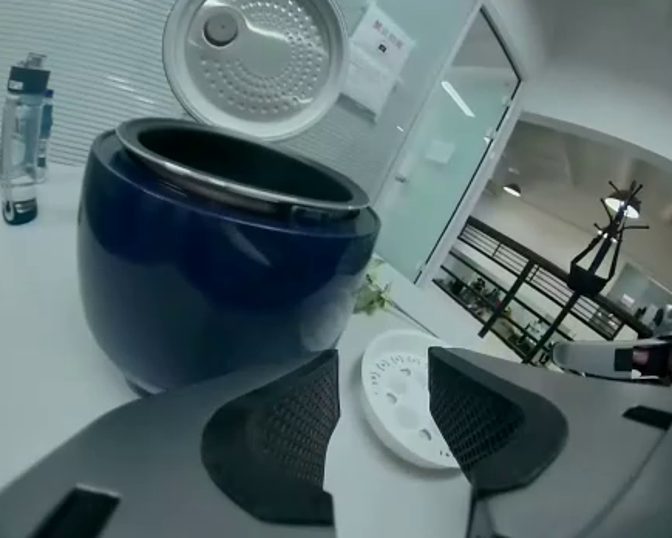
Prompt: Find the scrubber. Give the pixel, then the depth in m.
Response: I can't answer that: there isn't a scrubber in the photo.

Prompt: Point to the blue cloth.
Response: I can't answer that: there isn't a blue cloth in the photo.

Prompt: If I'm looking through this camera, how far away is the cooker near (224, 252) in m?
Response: Approximately 0.11 m.

